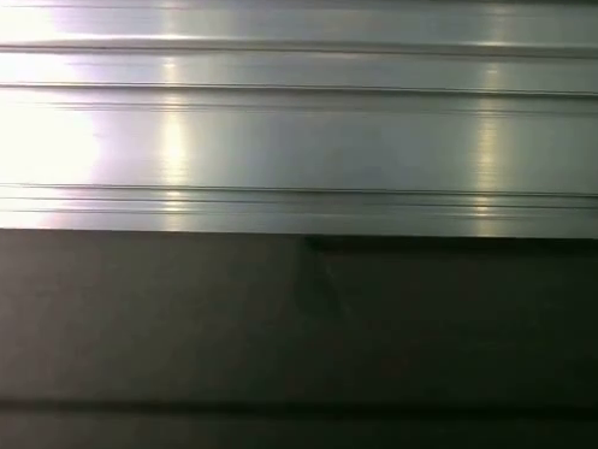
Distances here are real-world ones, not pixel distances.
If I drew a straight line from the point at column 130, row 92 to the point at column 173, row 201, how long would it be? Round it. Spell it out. Two inches
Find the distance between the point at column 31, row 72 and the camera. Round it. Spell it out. Seven inches
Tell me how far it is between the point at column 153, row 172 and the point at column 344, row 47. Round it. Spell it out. Four inches
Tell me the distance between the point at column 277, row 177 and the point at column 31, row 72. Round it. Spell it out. Four inches
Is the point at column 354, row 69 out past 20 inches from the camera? Nope
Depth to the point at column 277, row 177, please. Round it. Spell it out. Eight inches
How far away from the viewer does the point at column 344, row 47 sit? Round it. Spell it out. Seven inches
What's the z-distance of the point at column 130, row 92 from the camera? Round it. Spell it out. Eight inches
